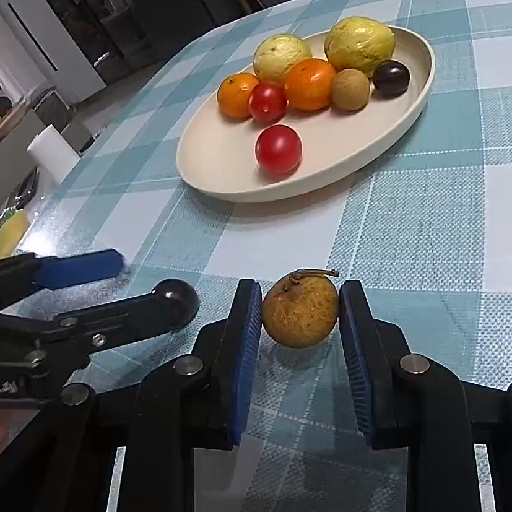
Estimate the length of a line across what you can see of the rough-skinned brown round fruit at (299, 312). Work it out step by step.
True span ~ 2.6 cm
Edge pixels: (299, 269), (299, 348)
Apparent span = 348 - 269 = 79 px
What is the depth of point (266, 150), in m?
0.222
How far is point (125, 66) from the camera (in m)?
2.501
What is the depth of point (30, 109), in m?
1.079
